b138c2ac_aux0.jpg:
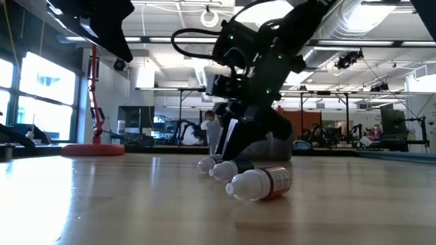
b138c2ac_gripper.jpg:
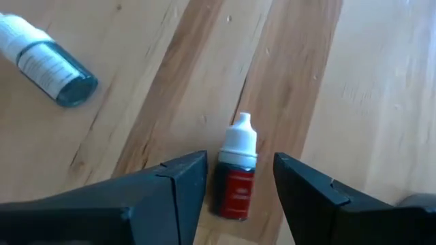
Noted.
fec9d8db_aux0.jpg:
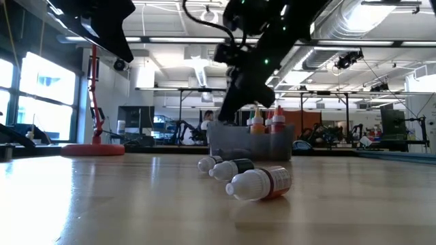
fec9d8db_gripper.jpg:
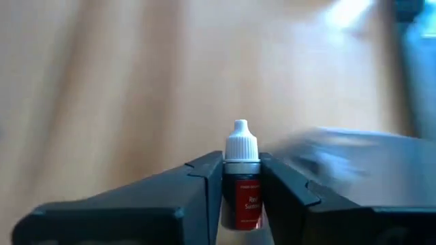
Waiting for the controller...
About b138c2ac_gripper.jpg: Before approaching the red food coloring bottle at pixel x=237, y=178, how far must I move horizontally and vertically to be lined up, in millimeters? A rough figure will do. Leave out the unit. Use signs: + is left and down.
(+4, +2)

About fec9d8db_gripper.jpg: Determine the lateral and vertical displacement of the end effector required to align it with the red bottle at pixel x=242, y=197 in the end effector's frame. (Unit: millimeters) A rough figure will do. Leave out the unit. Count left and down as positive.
(+2, +4)

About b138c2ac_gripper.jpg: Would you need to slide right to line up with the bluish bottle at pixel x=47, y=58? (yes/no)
no

